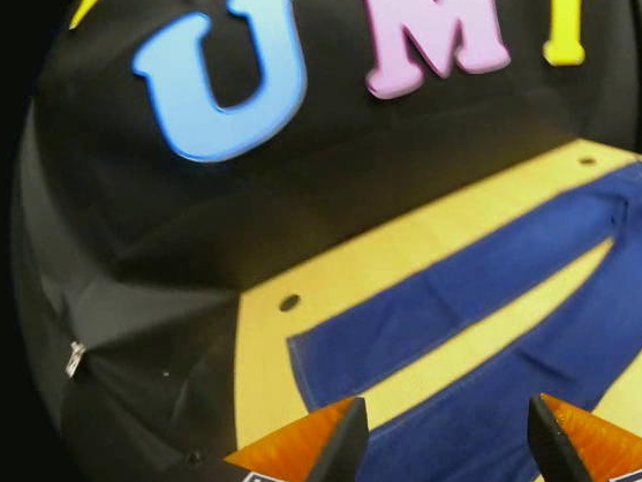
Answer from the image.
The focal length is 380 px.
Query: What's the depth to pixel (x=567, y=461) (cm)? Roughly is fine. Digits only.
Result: 7
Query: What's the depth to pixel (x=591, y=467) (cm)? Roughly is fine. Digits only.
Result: 6
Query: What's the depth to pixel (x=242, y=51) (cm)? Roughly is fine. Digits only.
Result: 51
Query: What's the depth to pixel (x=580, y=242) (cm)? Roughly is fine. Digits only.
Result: 51
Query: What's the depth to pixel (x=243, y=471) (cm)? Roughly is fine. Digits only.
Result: 8
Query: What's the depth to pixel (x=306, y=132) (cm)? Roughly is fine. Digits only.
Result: 63
